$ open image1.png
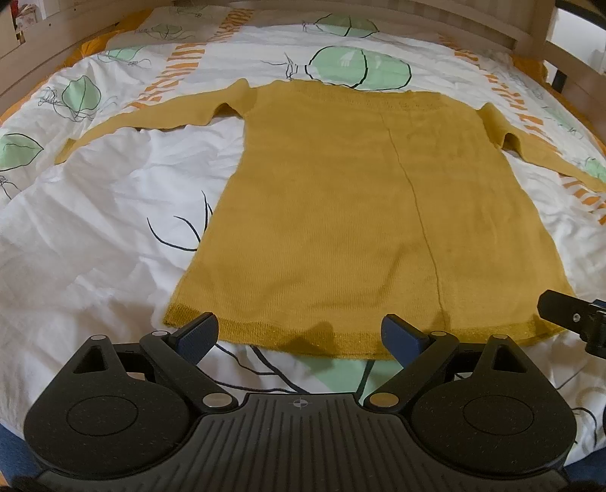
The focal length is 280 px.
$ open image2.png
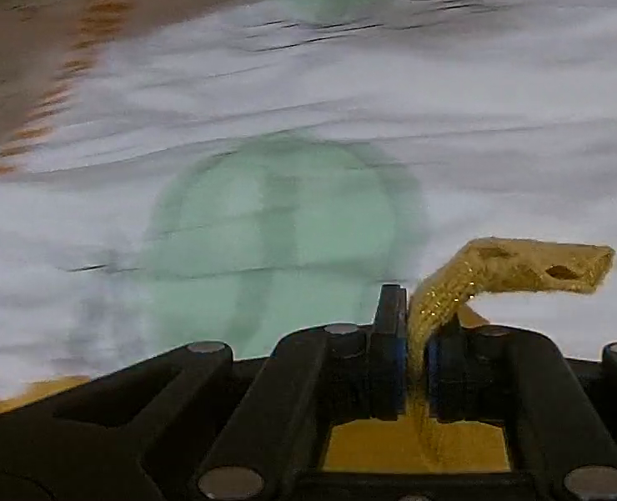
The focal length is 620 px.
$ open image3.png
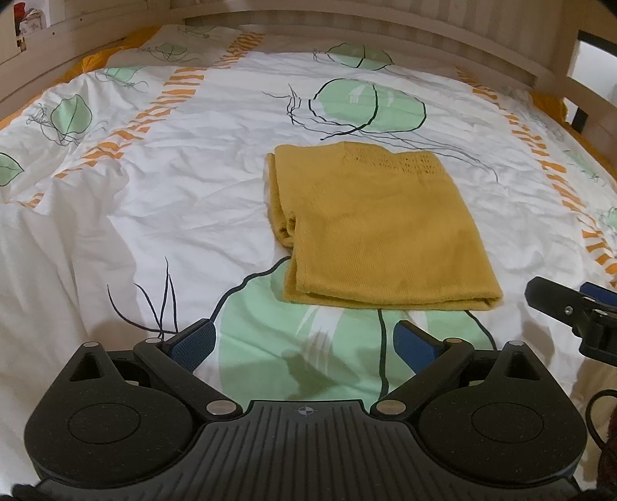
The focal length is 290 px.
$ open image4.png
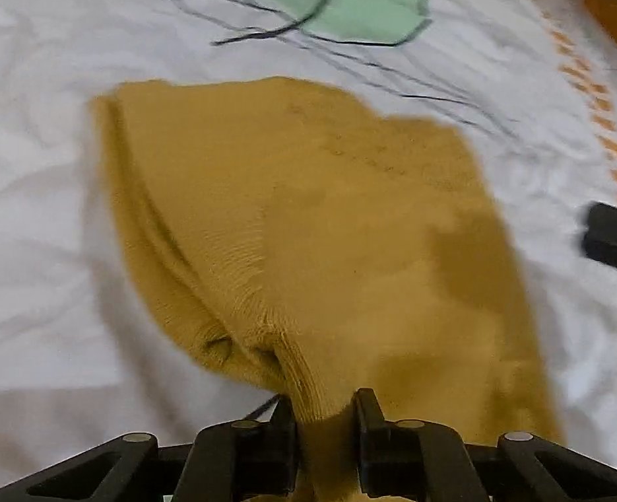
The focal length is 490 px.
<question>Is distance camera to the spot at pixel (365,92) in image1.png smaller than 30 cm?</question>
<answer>No.</answer>
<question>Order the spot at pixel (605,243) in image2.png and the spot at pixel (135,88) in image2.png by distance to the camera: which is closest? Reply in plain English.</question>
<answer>It's the spot at pixel (605,243) in image2.png.</answer>
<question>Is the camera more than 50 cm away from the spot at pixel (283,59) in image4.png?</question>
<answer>No.</answer>
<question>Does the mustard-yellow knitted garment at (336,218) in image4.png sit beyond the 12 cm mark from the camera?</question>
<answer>Yes.</answer>
